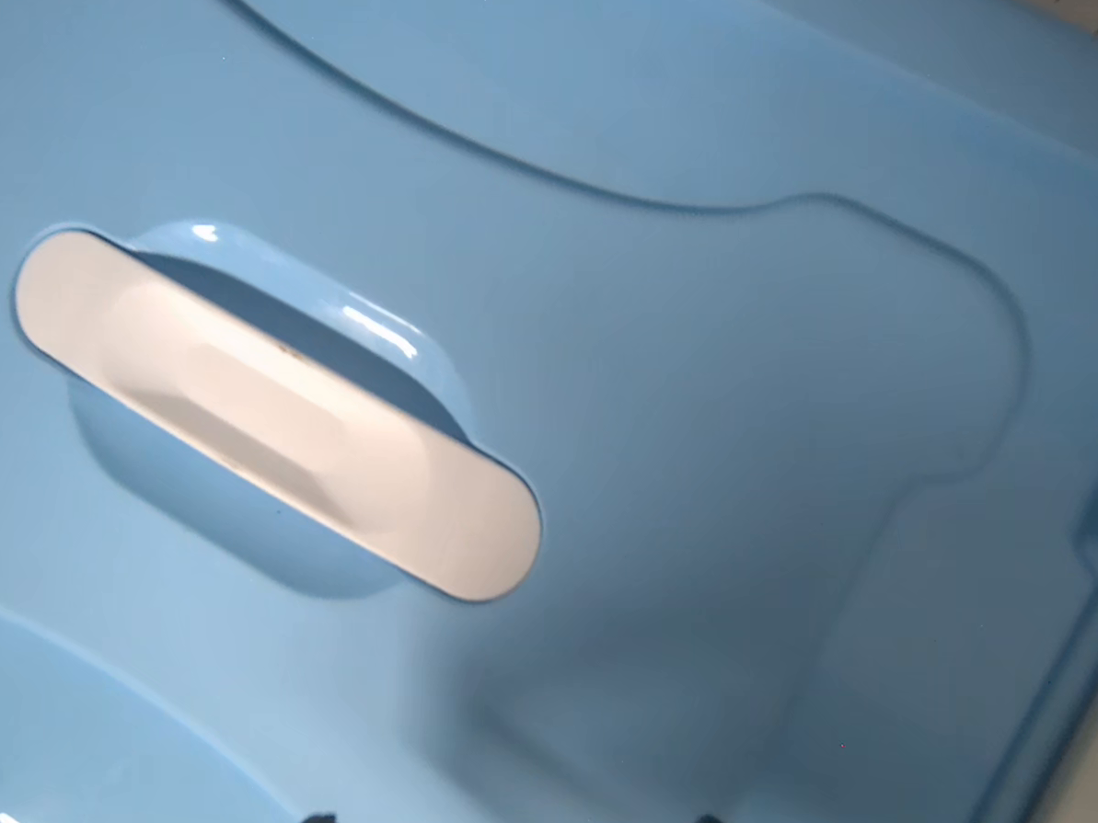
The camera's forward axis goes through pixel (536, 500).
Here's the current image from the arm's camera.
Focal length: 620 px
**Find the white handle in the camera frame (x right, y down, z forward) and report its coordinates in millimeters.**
(-47, -16, 118)

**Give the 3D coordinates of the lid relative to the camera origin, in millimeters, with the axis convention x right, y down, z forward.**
(62, -28, 108)

